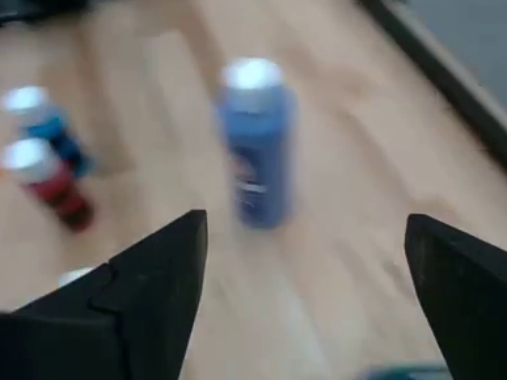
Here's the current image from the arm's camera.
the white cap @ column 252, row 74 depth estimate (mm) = 251
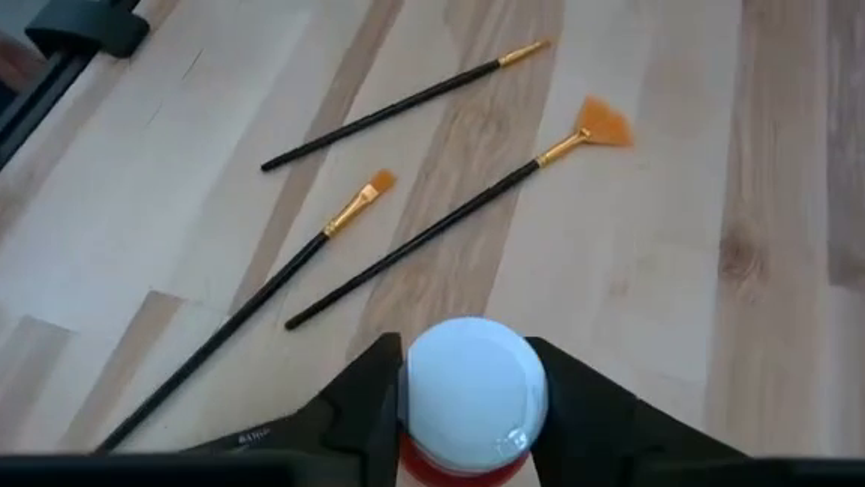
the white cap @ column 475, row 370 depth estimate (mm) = 86
